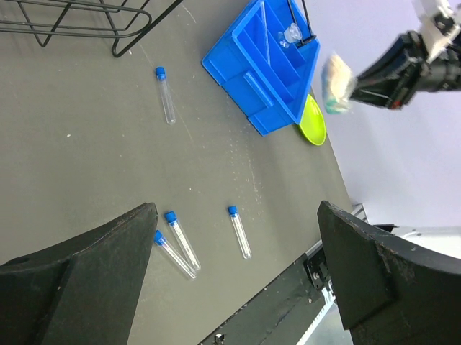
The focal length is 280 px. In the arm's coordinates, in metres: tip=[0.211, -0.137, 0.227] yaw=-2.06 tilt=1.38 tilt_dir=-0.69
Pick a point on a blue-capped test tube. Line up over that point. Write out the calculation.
Blue-capped test tube: pixel (160, 241)
Going straight down, the gripper lands at: (91, 252)
Offset right in the picture ≈ 0.077 m
Offset up in the picture ≈ 0.022 m
Picture right, in the arm's axes = (cos(yaw), sin(yaw)) = (cos(-2.06), sin(-2.06)) = (-0.470, -0.883)
Picture up, in the arm's axes = (-sin(yaw), cos(yaw)) = (0.883, -0.470)
Move = offset right × picture right + offset up × picture up = 0.077 × (-0.470, -0.883) + 0.022 × (0.883, -0.470) = (-0.017, -0.078) m
New position = tip + move = (0.211, -0.137) + (-0.017, -0.078) = (0.194, -0.215) m
Distance to move = √((-0.017)² + (-0.078)²) = 0.080 m
Lined up before moving (within 0.02 m)? 0.080 ≥ 0.02, so no
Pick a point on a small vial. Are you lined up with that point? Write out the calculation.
Small vial: pixel (238, 224)
Going straight down, the gripper lands at: (91, 252)
Offset right in the picture ≈ 0.215 m
Offset up in the picture ≈ 0.068 m
Picture right, in the arm's axes = (cos(yaw), sin(yaw)) = (cos(-2.06), sin(-2.06)) = (-0.470, -0.883)
Picture up, in the arm's axes = (-sin(yaw), cos(yaw)) = (0.883, -0.470)
Move = offset right × picture right + offset up × picture up = 0.215 × (-0.470, -0.883) + 0.068 × (0.883, -0.470) = (-0.041, -0.222) m
New position = tip + move = (0.211, -0.137) + (-0.041, -0.222) = (0.170, -0.359) m
Distance to move = √((-0.041)² + (-0.222)²) = 0.226 m
Lined up (within 0.02 m)? 0.226 ≥ 0.02, so no
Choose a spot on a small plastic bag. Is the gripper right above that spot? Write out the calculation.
Small plastic bag: pixel (338, 80)
Going straight down, the gripper lands at: (91, 252)
Offset right in the picture ≈ 0.251 m
Offset up in the picture ≈ 0.269 m
Picture right, in the arm's axes = (cos(yaw), sin(yaw)) = (cos(-2.06), sin(-2.06)) = (-0.470, -0.883)
Picture up, in the arm's axes = (-sin(yaw), cos(yaw)) = (0.883, -0.470)
Move = offset right × picture right + offset up × picture up = 0.251 × (-0.470, -0.883) + 0.269 × (0.883, -0.470) = (0.120, -0.348) m
New position = tip + move = (0.211, -0.137) + (0.120, -0.348) = (0.331, -0.485) m
Distance to move = √(0.120² + (-0.348)²) = 0.368 m
Lined up (within 0.02 m)? 0.368 ≥ 0.02, so no
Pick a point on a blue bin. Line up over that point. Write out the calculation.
Blue bin: pixel (269, 93)
Going straight down, the gripper lands at: (91, 252)
Offset right in the picture ≈ 0.210 m
Offset up in the picture ≈ 0.283 m
Picture right, in the arm's axes = (cos(yaw), sin(yaw)) = (cos(-2.06), sin(-2.06)) = (-0.470, -0.883)
Picture up, in the arm's axes = (-sin(yaw), cos(yaw)) = (0.883, -0.470)
Move = offset right × picture right + offset up × picture up = 0.210 × (-0.470, -0.883) + 0.283 × (0.883, -0.470) = (0.151, -0.318) m
New position = tip + move = (0.211, -0.137) + (0.151, -0.318) = (0.362, -0.455) m
Distance to move = √(0.151² + (-0.318)²) = 0.352 m
Lined up before moving (within 0.02 m)? 0.352 ≥ 0.02, so no
